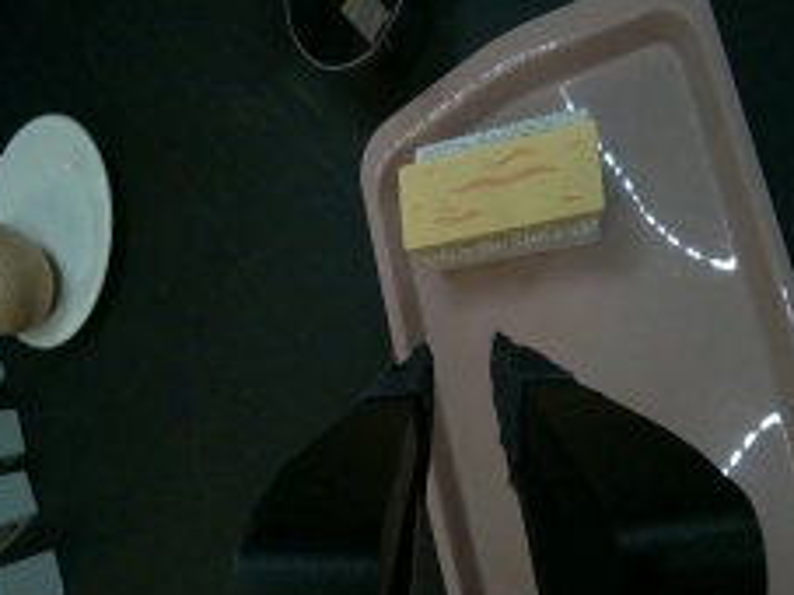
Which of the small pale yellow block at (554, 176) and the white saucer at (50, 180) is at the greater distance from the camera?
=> The white saucer
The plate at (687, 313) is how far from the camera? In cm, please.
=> Roughly 20.3 cm
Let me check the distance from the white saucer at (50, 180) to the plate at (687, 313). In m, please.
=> Roughly 0.341 m
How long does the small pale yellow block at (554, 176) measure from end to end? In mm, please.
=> Roughly 70 mm
